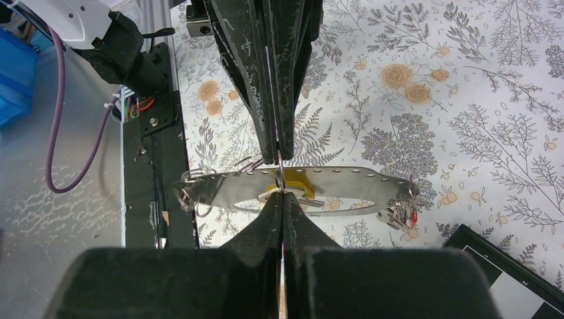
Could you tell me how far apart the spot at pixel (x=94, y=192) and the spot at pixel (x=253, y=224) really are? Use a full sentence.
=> The spot at pixel (x=94, y=192) and the spot at pixel (x=253, y=224) sit about 51.0 centimetres from each other.
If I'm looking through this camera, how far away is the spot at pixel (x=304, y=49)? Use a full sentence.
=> The distance between the lens and the spot at pixel (x=304, y=49) is 16.8 centimetres.
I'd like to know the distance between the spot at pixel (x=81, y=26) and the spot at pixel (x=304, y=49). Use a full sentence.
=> The vector from the spot at pixel (x=81, y=26) to the spot at pixel (x=304, y=49) has a length of 35.9 centimetres.
